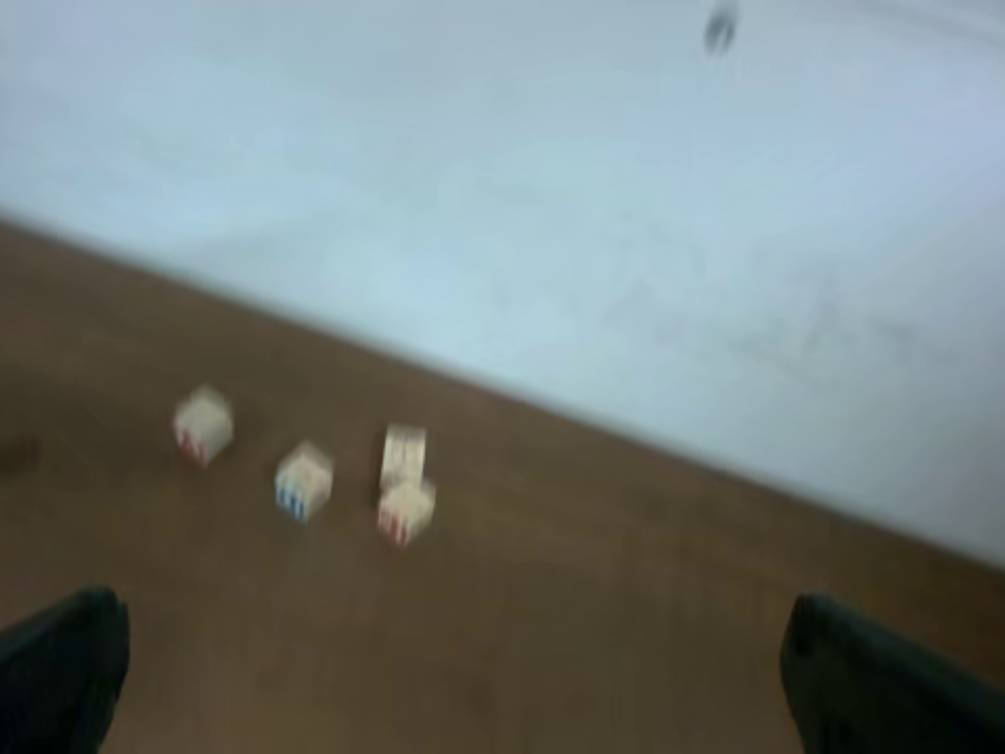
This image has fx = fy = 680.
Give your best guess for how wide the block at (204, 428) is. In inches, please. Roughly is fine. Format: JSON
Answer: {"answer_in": 2}
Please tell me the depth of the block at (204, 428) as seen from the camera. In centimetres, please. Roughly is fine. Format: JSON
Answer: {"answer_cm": 50}
